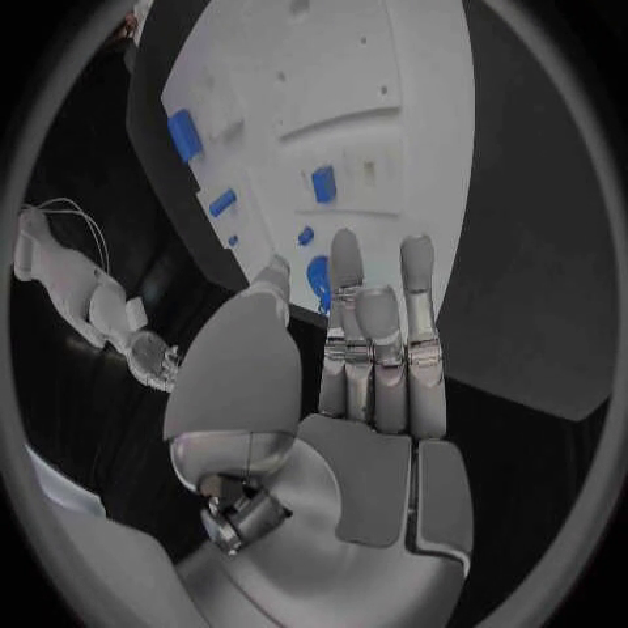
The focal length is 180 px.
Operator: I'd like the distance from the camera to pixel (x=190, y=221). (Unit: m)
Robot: 0.350 meters
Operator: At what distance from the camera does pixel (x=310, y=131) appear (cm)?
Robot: 12.1 centimeters
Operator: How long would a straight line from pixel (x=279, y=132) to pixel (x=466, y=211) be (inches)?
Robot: 6.6 inches
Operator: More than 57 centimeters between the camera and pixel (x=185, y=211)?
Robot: nope
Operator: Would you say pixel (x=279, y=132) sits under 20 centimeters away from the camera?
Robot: yep
